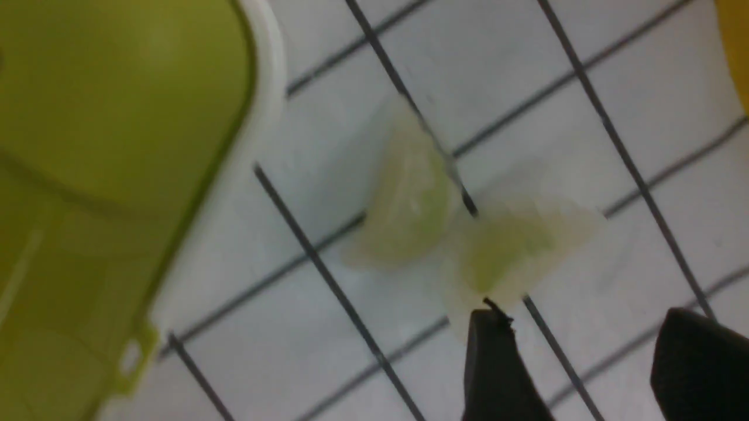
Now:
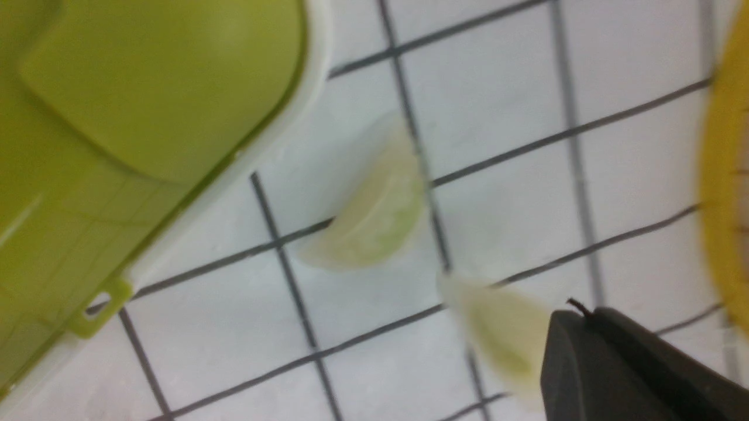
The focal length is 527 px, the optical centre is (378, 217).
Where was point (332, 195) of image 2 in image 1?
[354, 195]
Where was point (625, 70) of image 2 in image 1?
out of view
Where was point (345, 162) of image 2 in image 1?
[358, 158]
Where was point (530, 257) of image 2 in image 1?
[584, 207]
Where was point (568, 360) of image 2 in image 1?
on the gripper
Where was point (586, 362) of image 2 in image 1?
on the gripper
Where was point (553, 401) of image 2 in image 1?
on the gripper
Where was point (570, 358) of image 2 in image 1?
on the gripper
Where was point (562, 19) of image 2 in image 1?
out of view
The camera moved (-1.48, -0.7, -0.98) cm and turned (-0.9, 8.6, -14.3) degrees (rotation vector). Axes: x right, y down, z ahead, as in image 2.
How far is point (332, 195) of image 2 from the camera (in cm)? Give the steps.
In image 1: (354, 195)
Lens distortion: small
Without the rotation = (354, 195) rotated by (0.9, -8.6, 14.3) degrees = (282, 171)
Parallax in x = 282 - 332 = -50 px
Pixels from centre = 282 - 378 = -96 px
Depth = (focal length * move right - pixels from centre * move ahead) / parallax = (527 * (-1.48) - (-96) * (-0.98)) / (-50) = (-779.96 - 94.08) / (-50) = -874.04 / (-50) = 17.5 cm
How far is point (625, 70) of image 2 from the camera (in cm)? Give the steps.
In image 1: out of view, so can't triangulate
Estimated depth ≈ 18.1 cm
